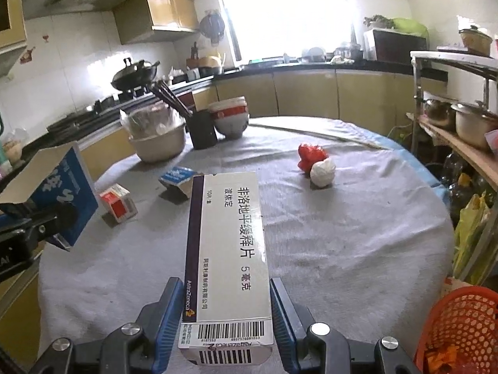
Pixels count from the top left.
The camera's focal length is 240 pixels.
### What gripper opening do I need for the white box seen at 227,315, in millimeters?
It measures about 43 mm.

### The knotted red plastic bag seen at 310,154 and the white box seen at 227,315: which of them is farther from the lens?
The knotted red plastic bag.

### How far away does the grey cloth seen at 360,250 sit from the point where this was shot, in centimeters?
Roughly 25.3 cm.

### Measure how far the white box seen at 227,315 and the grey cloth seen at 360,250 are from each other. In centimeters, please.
Somewhere around 22.0 cm.

